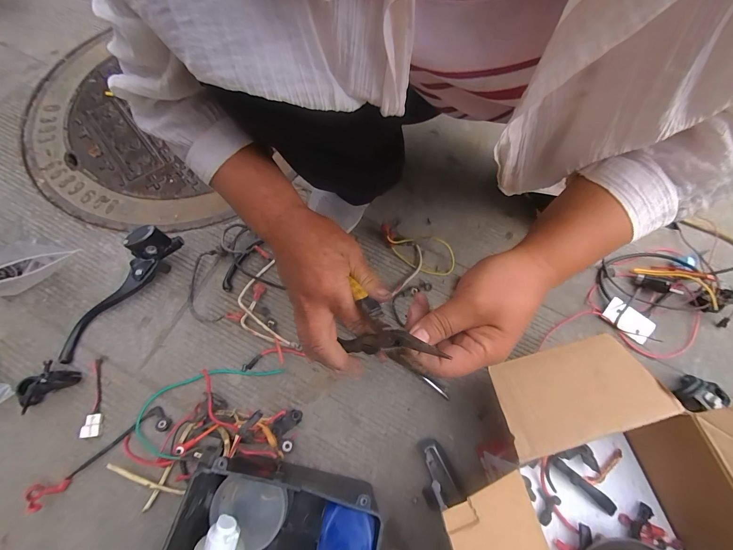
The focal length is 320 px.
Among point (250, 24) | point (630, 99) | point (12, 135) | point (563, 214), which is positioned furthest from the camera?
point (12, 135)

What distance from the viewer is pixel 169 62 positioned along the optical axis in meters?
0.243

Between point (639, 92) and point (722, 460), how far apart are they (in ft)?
1.328

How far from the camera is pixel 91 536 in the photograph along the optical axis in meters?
0.410

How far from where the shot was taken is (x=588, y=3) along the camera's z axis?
5.17 inches

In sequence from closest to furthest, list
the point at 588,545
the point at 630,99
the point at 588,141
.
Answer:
the point at 630,99 → the point at 588,141 → the point at 588,545

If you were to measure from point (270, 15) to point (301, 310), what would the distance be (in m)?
0.203

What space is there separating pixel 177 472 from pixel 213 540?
0.151 meters

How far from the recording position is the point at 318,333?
0.272 metres

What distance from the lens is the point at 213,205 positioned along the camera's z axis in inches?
22.78

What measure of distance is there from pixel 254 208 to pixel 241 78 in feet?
0.451

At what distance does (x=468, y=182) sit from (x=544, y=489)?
1.646 ft

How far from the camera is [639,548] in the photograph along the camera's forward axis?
354 mm

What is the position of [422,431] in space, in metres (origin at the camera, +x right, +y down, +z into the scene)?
(0.079, 0.222, 0.458)

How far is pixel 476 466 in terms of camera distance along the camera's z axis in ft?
1.436

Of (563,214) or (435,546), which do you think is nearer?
(563,214)

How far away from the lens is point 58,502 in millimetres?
414

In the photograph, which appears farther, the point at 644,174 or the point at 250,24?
the point at 644,174

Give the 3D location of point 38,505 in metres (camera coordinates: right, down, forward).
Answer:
(-0.403, 0.283, 0.397)

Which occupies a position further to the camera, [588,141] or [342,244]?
[342,244]

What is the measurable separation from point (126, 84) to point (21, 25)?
924 mm

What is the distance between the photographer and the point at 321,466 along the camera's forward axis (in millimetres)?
442

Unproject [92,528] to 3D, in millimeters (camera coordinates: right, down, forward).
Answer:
(-351, 324, 413)
